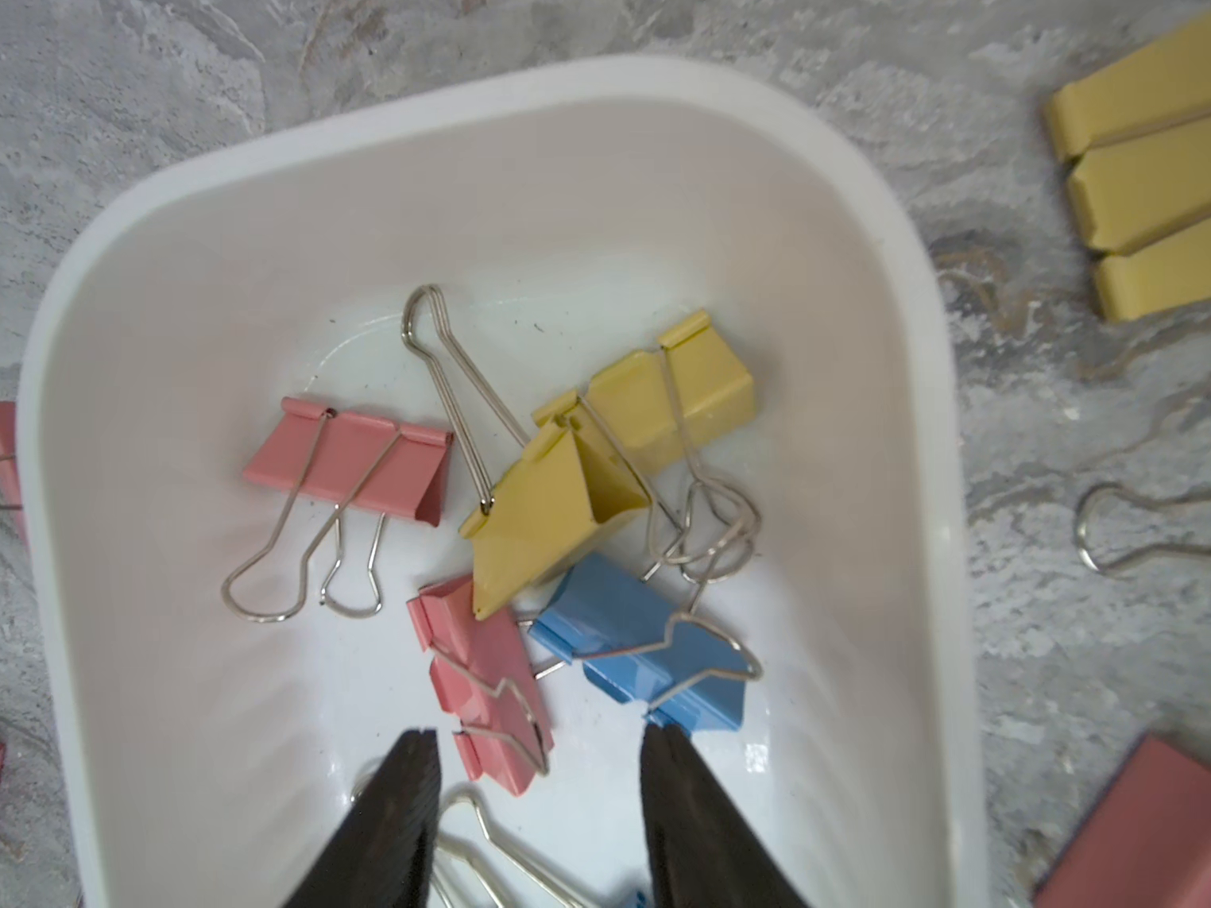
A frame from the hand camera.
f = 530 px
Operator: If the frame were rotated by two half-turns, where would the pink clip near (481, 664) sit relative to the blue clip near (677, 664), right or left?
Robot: Left.
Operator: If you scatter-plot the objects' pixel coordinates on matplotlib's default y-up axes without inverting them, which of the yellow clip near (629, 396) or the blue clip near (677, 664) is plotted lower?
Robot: The yellow clip.
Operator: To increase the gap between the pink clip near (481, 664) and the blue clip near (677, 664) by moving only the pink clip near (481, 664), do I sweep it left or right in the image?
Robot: Left.
